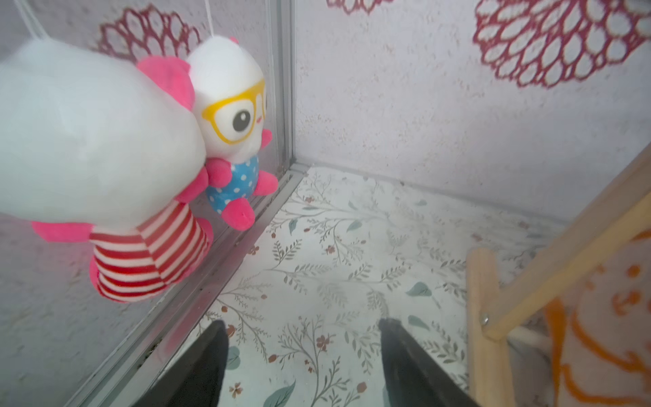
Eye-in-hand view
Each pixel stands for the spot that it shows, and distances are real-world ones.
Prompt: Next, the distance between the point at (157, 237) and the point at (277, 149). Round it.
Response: 32cm

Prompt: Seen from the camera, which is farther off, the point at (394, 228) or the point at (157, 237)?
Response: the point at (394, 228)

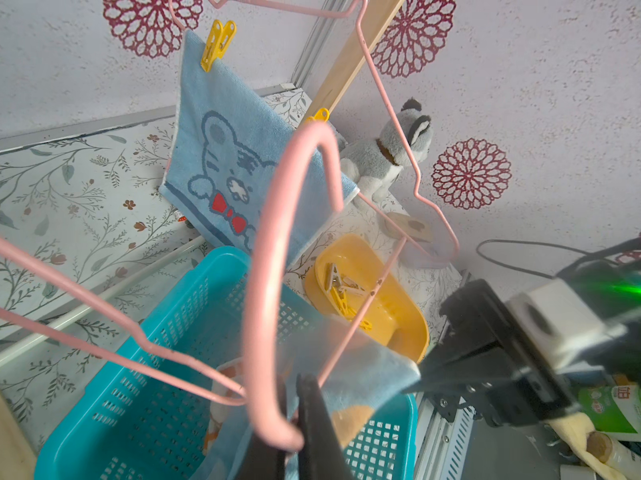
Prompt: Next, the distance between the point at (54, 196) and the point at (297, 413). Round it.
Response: 47cm

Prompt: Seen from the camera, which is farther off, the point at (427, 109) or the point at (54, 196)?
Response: the point at (427, 109)

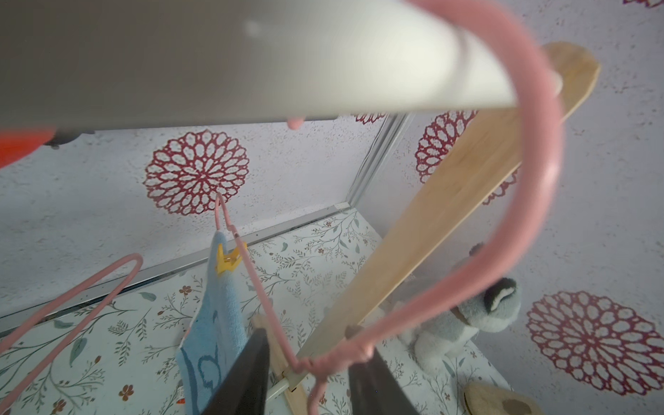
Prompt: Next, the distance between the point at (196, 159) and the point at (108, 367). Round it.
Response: 30cm

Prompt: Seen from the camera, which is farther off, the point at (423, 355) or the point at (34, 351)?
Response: the point at (423, 355)

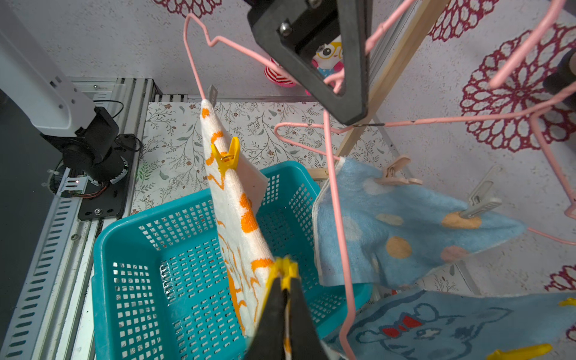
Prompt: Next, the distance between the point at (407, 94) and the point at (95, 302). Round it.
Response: 82cm

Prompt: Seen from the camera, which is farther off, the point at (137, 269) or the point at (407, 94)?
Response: the point at (407, 94)

